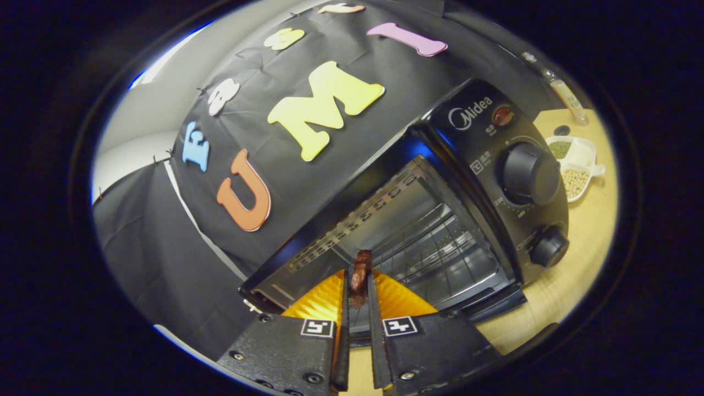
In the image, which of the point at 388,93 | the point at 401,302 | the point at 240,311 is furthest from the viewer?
the point at 240,311

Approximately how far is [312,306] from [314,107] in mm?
583

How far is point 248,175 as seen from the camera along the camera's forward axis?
0.591 metres

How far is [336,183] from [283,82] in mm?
512

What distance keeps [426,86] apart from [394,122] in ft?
0.564

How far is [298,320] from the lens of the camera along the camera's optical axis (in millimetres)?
66

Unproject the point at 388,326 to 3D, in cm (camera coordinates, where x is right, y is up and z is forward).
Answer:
(1.4, -6.4, 6.4)

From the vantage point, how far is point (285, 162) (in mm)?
542

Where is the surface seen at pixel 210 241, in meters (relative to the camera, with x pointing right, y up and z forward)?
(-0.796, -0.225, 0.725)

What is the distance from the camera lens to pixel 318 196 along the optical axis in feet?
1.782

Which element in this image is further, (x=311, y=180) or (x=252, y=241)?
(x=252, y=241)

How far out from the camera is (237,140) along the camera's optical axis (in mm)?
576

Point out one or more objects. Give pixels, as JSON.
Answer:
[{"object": "smaller knob", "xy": [549, 248]}, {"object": "toaster oven", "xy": [440, 220]}, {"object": "light wooden table", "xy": [583, 242]}, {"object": "big knob", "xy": [529, 174]}, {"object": "white divided dish", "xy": [579, 159]}, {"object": "red lamp", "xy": [503, 115]}]

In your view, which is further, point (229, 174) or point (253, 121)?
point (229, 174)

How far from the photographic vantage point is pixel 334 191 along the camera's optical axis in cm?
52.8

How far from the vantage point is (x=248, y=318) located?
1.914 ft

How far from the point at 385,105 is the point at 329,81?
22.2cm

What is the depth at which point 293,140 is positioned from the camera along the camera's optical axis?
519 mm
